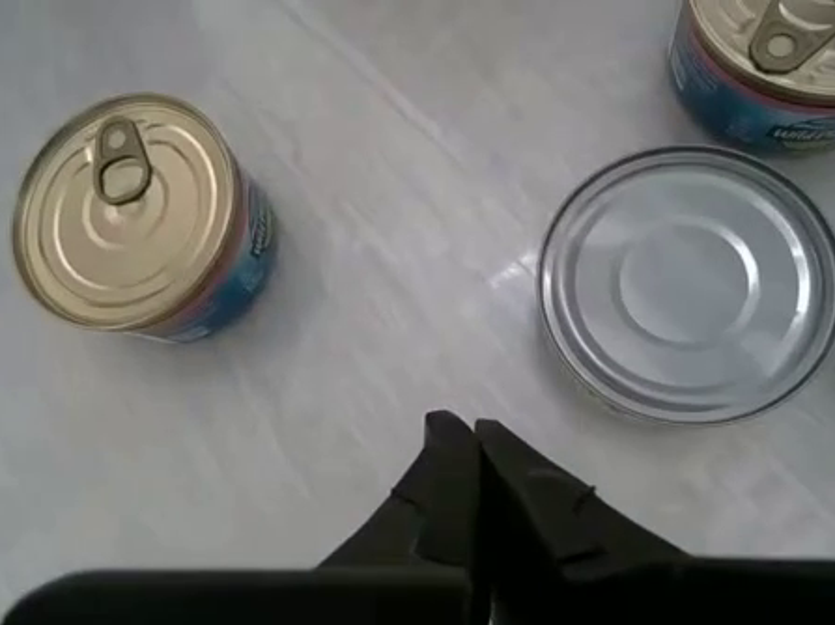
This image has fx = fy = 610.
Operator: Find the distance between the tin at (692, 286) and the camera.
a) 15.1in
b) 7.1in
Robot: b
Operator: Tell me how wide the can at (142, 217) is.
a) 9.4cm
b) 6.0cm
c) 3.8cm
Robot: a
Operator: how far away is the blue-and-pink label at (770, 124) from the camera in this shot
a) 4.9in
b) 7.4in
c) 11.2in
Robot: b
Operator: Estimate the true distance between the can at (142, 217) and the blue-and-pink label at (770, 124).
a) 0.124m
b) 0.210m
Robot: b
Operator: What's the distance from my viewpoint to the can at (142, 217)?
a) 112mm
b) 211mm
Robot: b
